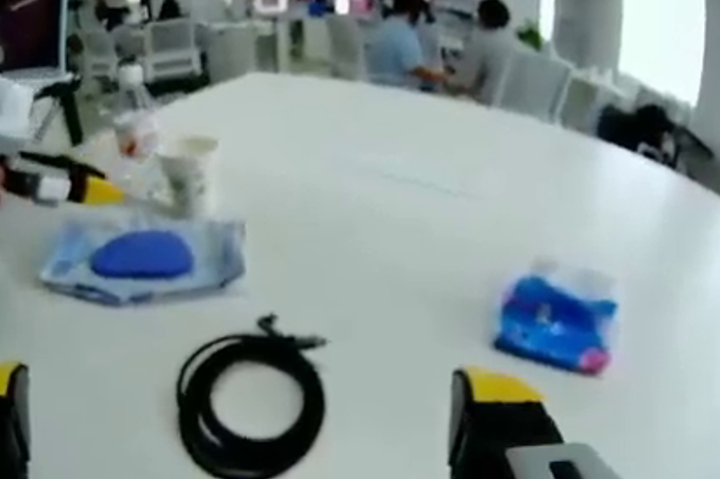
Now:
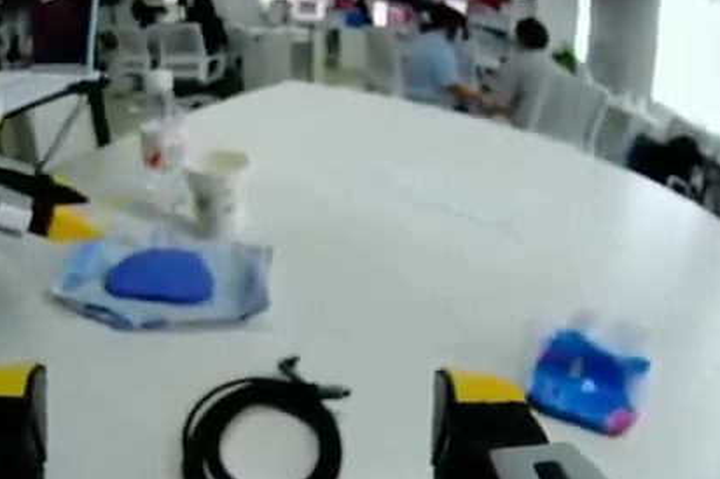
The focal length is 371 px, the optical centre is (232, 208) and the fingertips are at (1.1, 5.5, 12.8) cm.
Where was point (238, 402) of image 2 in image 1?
[224, 359]
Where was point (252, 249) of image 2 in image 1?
[226, 225]
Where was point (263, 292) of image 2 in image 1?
[239, 261]
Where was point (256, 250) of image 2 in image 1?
[230, 226]
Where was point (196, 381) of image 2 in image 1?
[183, 343]
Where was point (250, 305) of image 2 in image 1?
[228, 273]
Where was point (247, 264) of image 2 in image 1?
[222, 239]
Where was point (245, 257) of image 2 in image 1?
[220, 233]
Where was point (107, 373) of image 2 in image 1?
[100, 344]
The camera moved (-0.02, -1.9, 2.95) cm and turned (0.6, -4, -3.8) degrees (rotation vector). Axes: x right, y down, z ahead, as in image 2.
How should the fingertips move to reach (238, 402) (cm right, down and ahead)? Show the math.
Same point in image 1: (224, 359)
Lens distortion: too large to triangulate
Estimated depth ≈ 23.0 cm
Right of the camera ≈ 0.4 cm
Down from the camera ≈ 13.4 cm
Offset = (right, down, depth) - fingertips = (0.4, 13.4, 23.0) - (1.1, 5.5, 12.8) = (-0.7, 7.9, 10.2) cm
Between the fingers? no
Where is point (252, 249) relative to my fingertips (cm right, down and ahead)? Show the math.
Same point in image 1: (226, 225)
Lens distortion: small
With the camera's turn undone = (226, 225) rotated by (-0.6, 4, 3.8) degrees = (251, 229)
Shift in y = 229 - 249 = -20 px
Pixels from centre = 229 - 208 = 21 px
Depth = (focal length * move down - pixels from centre * move ahead) / shift = (371 * (-1.9) - 21 * 2.95) / (-20) = (-704.9 - 61.95) / (-20) = -766.85 / (-20) = 38.3 cm
Right of the camera = (x - centre x) * depth / focal length = (252 - 232) * 38.3 / 371 = 2.1 cm
Down from the camera = (y - centre y) * depth / focal length = (249 - 208) * 38.3 / 371 = 4.2 cm
Offset = (right, down, depth) - fingertips = (2.1, 4.2, 38.3) - (1.1, 5.5, 12.8) = (1.0, -1.3, 25.5) cm
Between the fingers? no
